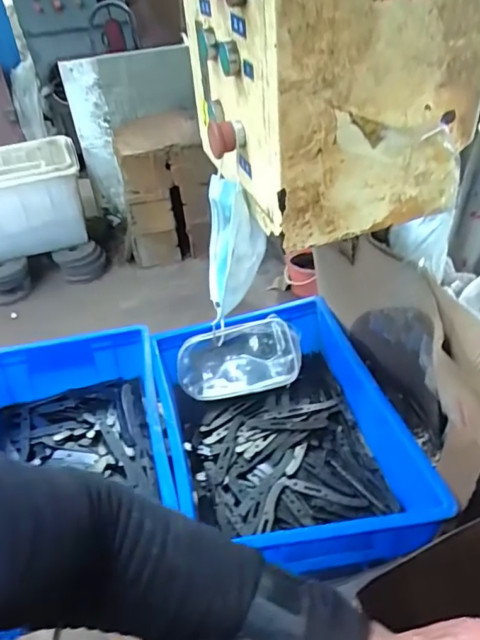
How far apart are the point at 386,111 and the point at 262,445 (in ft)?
1.612

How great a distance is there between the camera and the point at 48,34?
2.471 meters

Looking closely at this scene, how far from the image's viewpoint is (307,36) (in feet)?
1.217

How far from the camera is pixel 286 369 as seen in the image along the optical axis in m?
0.800

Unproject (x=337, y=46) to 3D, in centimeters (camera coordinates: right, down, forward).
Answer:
(7.5, -21.0, 38.5)

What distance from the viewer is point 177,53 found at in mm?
1711

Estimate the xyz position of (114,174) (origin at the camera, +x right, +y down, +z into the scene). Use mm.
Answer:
(-589, -684, 2353)

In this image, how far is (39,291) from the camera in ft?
6.939

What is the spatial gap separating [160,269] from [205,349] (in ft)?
4.650

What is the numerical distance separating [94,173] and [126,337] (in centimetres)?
184.2

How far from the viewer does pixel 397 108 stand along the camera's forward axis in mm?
432

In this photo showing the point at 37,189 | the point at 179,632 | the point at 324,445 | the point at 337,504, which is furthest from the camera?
the point at 37,189

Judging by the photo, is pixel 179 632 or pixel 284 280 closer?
pixel 179 632

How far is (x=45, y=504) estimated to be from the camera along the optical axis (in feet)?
0.901

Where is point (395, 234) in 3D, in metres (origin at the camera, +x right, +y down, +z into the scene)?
(0.206, -0.114, 0.663)

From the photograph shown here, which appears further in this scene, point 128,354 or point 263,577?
point 128,354

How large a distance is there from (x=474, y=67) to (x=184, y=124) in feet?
5.424

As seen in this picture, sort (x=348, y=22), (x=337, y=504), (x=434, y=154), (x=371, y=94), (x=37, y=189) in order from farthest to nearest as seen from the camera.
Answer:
(x=37, y=189) > (x=337, y=504) > (x=434, y=154) > (x=371, y=94) > (x=348, y=22)

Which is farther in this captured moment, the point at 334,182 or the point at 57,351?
the point at 57,351

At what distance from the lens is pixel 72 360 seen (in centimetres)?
84.4

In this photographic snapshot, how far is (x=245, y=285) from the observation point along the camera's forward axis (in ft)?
1.891

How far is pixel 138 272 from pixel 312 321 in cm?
142.6

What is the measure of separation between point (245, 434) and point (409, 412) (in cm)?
24.6
